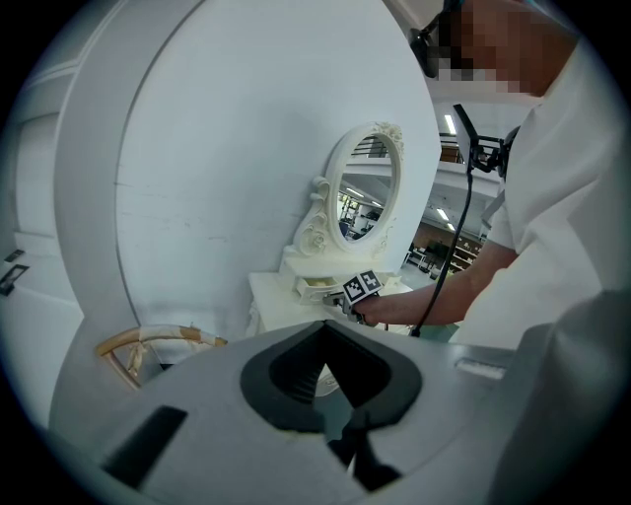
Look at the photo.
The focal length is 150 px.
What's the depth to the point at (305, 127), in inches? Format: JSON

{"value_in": 17.9}

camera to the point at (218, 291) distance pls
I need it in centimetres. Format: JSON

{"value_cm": 53.7}

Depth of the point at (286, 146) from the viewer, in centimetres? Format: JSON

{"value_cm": 45.8}

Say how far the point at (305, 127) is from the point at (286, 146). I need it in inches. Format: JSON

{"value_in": 4.2}

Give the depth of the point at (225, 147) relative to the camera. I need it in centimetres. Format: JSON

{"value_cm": 36.3}

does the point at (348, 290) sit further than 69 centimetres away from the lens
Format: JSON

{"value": false}

